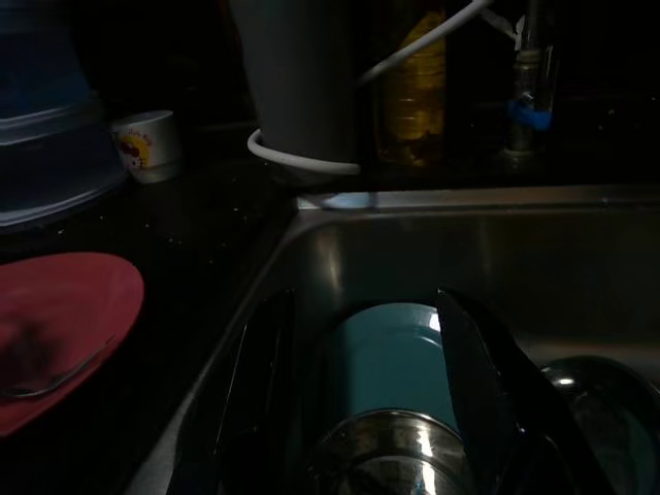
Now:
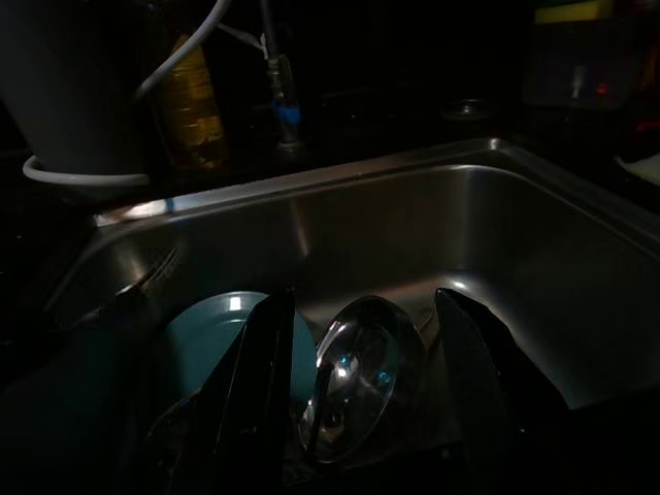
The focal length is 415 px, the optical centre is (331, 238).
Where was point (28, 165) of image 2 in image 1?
[252, 139]
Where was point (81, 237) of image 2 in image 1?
[285, 218]
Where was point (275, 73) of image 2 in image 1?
[525, 68]
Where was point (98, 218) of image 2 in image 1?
[300, 201]
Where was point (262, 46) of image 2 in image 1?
[516, 35]
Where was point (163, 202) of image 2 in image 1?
[366, 196]
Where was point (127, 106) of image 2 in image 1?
[353, 91]
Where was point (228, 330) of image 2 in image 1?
[403, 343]
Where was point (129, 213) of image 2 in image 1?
[330, 202]
